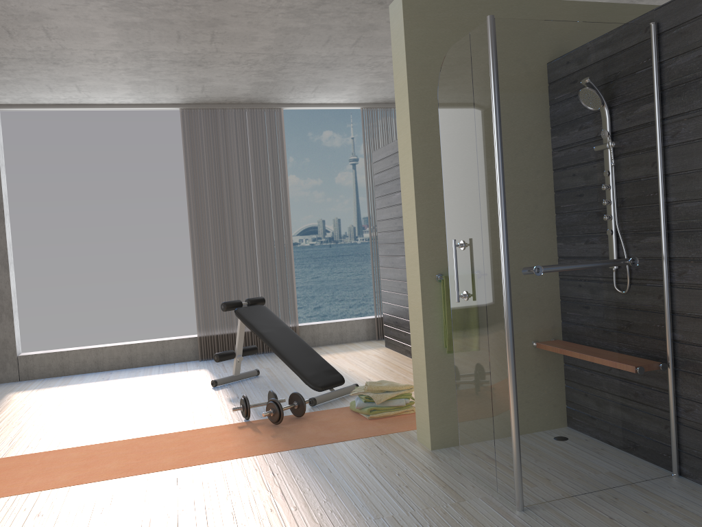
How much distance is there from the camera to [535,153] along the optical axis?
2564 mm

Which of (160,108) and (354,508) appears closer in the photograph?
(354,508)

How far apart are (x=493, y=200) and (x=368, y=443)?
5.67ft

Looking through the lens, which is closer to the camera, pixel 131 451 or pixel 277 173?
pixel 131 451

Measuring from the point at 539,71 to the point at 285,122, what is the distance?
3599cm

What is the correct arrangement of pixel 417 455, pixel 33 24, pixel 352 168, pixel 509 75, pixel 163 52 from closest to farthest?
pixel 509 75 < pixel 417 455 < pixel 33 24 < pixel 163 52 < pixel 352 168

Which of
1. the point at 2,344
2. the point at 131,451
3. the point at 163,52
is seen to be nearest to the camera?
the point at 131,451

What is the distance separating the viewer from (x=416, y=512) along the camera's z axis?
2.63 m

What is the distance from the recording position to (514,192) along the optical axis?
2.54 meters

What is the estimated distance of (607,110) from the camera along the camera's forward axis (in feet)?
8.74

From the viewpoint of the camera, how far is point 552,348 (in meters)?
2.60

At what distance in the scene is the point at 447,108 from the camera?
2926 mm

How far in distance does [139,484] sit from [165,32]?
3.05 m

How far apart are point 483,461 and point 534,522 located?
0.41m

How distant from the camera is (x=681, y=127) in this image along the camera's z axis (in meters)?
2.66

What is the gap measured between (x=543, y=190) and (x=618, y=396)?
0.98 meters

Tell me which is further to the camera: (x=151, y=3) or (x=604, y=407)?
(x=151, y=3)

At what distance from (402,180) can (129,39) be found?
2.42 m

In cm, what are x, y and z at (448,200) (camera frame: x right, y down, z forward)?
(48, -31, 300)

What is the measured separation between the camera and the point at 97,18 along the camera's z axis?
4.01 m

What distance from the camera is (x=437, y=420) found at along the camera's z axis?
3384 mm

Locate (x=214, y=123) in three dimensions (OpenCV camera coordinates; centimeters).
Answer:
(-149, -152, 663)

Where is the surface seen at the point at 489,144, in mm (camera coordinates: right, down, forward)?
(587, -503, 2570)
